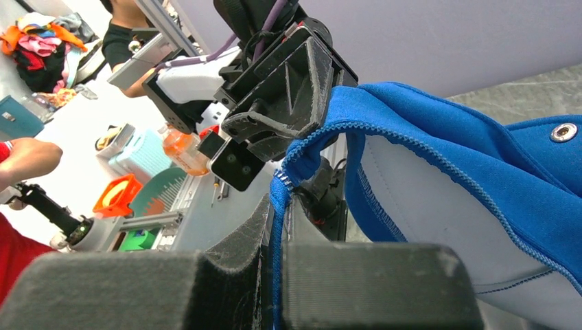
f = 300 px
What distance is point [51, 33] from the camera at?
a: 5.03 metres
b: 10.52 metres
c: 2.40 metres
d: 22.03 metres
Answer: c: 2.40 metres
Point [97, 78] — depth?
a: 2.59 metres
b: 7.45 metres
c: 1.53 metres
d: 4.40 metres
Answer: a: 2.59 metres
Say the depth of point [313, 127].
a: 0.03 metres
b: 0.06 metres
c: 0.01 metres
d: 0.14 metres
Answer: d: 0.14 metres
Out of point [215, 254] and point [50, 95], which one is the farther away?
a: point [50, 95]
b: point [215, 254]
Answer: a: point [50, 95]
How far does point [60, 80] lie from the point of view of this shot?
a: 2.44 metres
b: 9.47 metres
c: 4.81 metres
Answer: a: 2.44 metres
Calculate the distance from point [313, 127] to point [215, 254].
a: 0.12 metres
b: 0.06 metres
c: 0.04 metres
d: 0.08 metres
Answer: d: 0.08 metres
